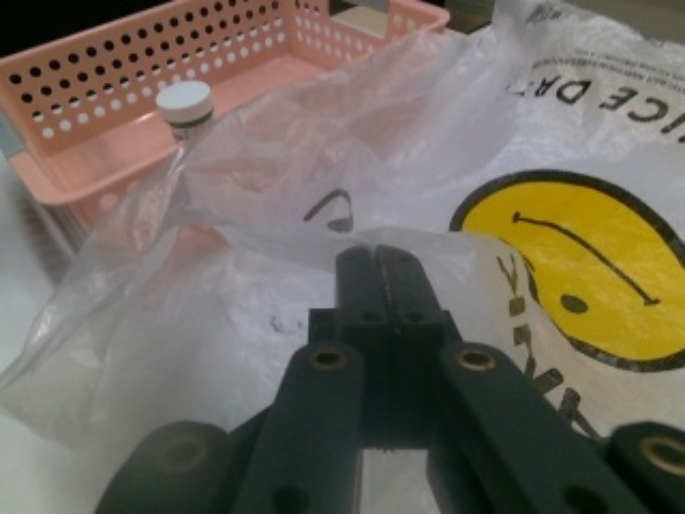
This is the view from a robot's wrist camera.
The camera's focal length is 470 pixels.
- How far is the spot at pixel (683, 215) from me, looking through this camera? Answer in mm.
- I'd say 211mm.
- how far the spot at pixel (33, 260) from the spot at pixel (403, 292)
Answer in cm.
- About 32.2cm.
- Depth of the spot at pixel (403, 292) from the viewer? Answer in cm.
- I'd estimate 9.1cm.
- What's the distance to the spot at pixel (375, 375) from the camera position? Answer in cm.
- About 8.1cm.
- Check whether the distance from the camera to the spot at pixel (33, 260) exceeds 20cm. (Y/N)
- Y
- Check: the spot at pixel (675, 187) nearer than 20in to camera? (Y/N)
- Y
